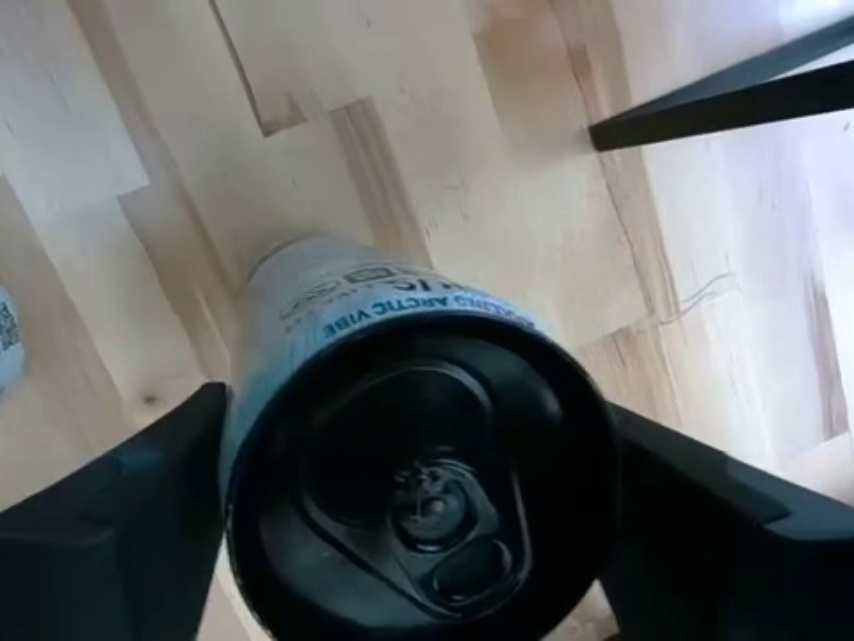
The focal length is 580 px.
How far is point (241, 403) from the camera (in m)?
0.082
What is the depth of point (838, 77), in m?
0.132
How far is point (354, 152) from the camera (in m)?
0.218
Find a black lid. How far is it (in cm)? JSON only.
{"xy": [426, 479], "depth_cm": 7.7}
